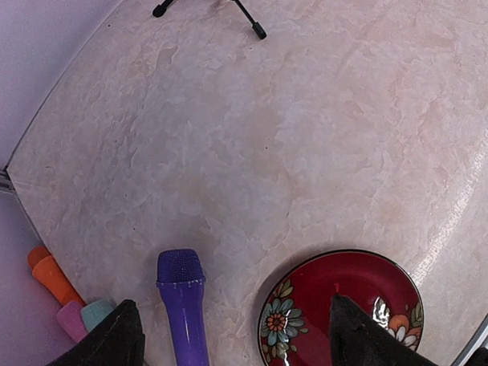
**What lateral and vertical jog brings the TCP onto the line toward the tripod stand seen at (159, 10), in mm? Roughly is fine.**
111 left, 147 up

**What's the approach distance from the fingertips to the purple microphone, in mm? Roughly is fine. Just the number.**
115

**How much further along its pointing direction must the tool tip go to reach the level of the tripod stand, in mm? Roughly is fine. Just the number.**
389

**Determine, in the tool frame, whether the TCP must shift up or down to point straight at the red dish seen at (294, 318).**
down

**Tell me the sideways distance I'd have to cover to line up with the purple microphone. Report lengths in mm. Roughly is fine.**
46 left

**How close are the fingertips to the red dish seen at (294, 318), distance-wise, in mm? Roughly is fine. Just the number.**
181

